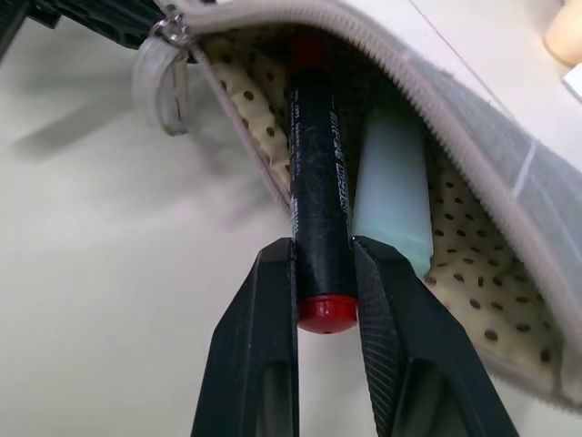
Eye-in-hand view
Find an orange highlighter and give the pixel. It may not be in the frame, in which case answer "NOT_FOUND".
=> NOT_FOUND
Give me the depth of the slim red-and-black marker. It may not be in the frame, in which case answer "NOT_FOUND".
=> Maybe 0.099 metres.
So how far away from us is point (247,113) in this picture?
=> Point (247,113) sits about 0.127 metres away.
